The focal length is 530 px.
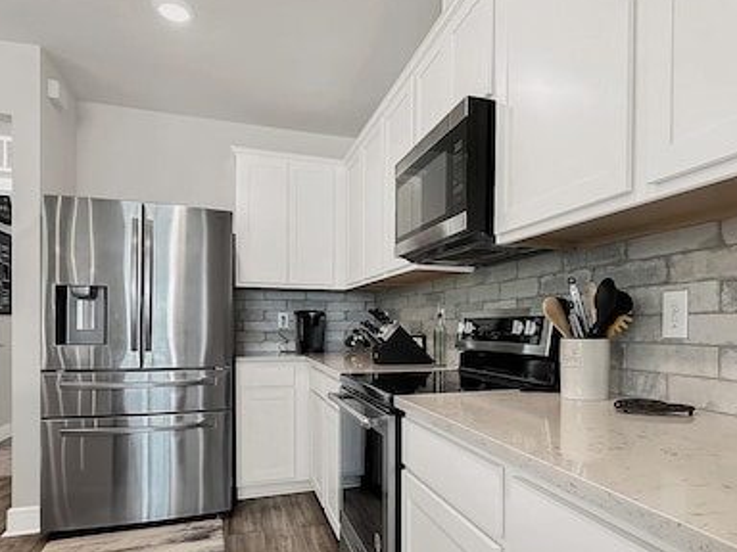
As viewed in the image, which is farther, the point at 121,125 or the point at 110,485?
the point at 121,125

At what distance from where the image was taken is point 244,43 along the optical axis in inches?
117

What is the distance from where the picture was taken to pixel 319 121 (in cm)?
401

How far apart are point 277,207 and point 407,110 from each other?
5.13 ft

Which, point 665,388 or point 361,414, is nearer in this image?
point 665,388

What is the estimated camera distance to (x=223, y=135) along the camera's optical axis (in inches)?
162

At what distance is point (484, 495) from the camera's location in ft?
3.30

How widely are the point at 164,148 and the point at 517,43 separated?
10.3ft

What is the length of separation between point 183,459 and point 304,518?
0.76m

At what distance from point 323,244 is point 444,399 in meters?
2.42

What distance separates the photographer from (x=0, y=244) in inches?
205

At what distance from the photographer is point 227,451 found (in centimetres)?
312

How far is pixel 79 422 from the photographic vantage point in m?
2.97

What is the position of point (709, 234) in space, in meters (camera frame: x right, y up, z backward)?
(0.82, 0.10, -1.19)

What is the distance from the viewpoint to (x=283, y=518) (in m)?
3.00

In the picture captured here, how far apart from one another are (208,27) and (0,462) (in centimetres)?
376

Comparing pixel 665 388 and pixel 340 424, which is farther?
pixel 340 424

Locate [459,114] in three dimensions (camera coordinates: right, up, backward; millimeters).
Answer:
(288, 483, -1622)

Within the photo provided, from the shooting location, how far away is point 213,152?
4.08m

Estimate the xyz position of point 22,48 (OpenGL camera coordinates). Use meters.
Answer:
(-1.82, 1.19, -3.20)

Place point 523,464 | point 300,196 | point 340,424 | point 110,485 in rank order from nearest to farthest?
point 523,464, point 340,424, point 110,485, point 300,196

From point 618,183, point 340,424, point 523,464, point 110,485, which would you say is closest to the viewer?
point 523,464

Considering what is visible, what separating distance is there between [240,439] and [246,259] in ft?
3.85
